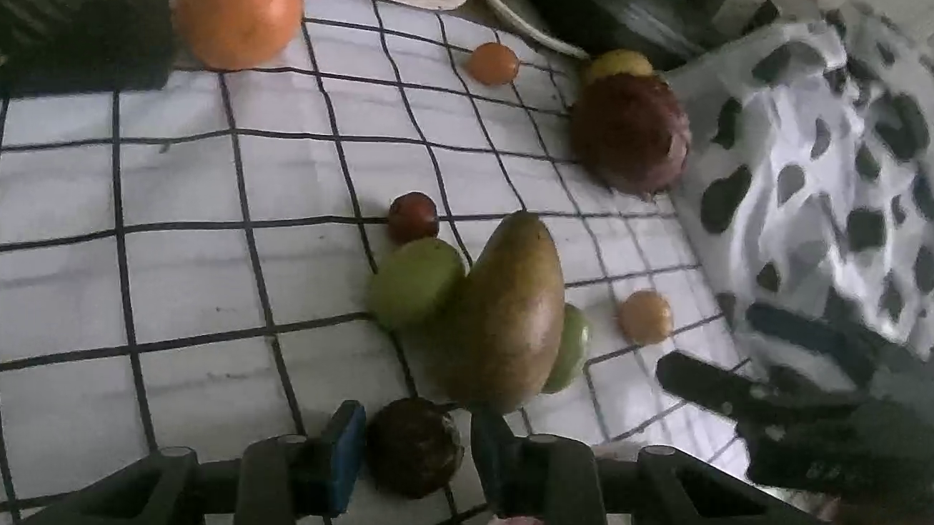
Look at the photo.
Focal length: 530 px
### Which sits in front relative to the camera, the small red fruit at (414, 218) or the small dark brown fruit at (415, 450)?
The small dark brown fruit is nearer the lens.

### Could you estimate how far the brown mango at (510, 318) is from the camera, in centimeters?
Roughly 15.7 centimeters from the viewpoint.

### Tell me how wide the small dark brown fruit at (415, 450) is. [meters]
0.029 meters or so.

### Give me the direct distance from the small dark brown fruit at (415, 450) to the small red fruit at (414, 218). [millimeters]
Close to 81 millimeters.

